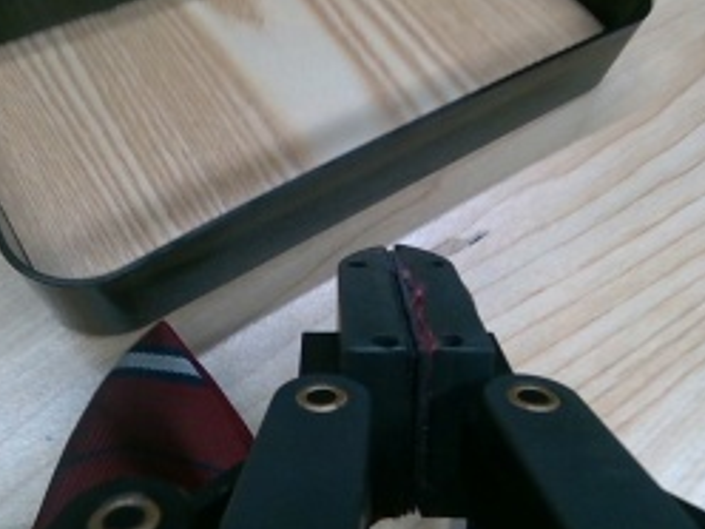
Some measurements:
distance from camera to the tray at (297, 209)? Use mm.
150
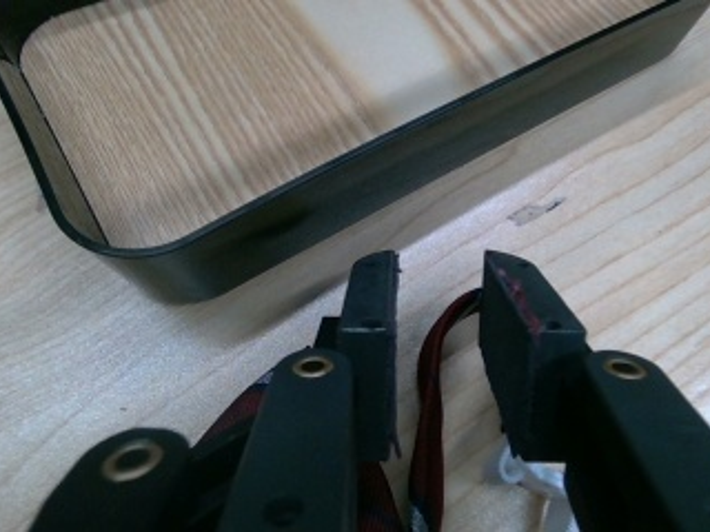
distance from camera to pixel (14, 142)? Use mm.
138
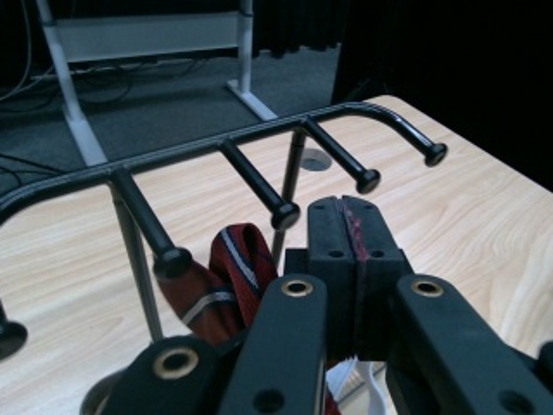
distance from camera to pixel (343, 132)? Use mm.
535
